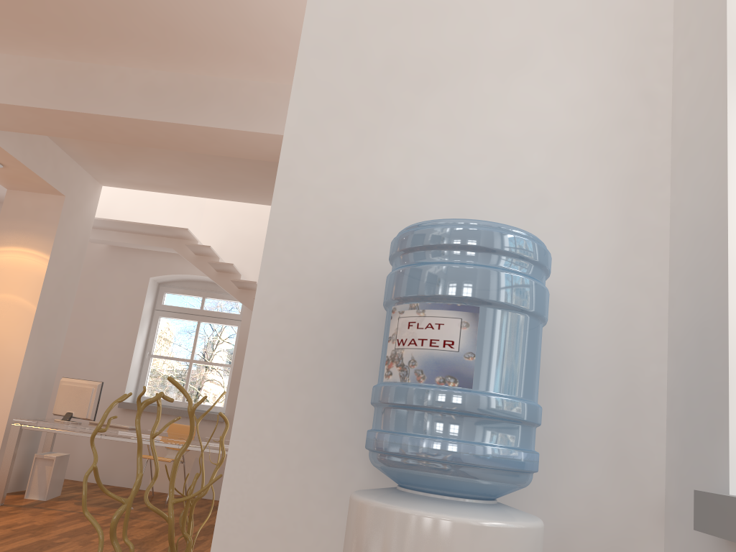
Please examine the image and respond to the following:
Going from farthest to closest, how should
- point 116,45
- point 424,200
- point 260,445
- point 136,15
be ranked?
point 116,45
point 136,15
point 424,200
point 260,445

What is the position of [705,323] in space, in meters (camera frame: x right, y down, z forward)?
(0.80, 0.11, 1.51)

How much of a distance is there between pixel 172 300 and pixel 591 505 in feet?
31.6

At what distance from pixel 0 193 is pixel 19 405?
11.0 feet

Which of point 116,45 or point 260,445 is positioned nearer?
point 260,445

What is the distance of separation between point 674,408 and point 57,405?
6.08 m

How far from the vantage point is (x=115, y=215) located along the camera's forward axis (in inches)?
339

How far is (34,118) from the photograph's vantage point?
4823 mm

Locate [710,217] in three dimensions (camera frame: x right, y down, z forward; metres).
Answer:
(0.83, -0.14, 1.55)

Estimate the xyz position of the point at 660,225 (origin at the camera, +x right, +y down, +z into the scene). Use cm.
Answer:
(82, -14, 179)

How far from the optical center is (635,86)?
1.89 metres

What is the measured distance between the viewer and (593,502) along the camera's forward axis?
1.61 m

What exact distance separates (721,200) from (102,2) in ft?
12.5

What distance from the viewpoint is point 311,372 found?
1.70 meters

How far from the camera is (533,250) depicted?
4.45 ft

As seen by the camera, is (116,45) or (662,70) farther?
(116,45)

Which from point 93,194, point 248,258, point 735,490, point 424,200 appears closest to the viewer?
point 735,490

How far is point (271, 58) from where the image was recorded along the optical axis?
14.2 ft

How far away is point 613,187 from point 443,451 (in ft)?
3.27

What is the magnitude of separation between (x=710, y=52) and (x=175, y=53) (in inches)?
145

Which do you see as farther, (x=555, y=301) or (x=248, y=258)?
(x=248, y=258)

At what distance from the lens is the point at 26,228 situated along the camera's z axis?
6.56 metres

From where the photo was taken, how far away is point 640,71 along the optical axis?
190 cm
